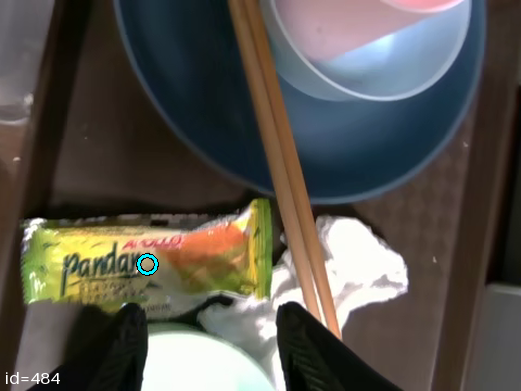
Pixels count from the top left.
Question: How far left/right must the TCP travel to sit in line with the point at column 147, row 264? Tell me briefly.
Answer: Just about 33 millimeters left.

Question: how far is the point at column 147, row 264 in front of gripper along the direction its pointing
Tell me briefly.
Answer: 85 millimeters along the approach axis.

